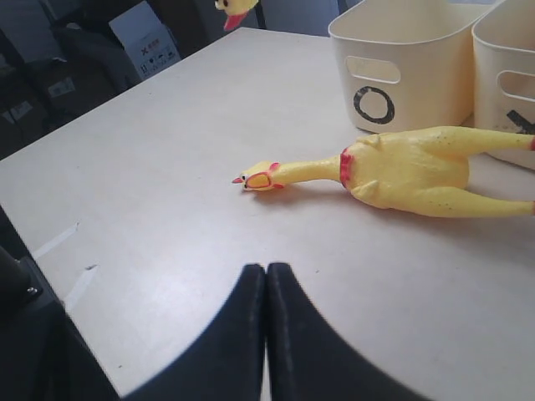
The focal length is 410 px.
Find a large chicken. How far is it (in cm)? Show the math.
Pixel: (401, 167)
Opposite edges: (383, 134), (383, 208)
Span in pixels = 208 - 134 = 74 px
True span: about 8.2 cm
Distance = focal length * true span / span in pixels = 410 * 8.2 / 74 = 45.4 cm
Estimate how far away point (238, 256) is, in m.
0.473
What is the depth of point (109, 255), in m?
0.536
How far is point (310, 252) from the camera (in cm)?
44.8
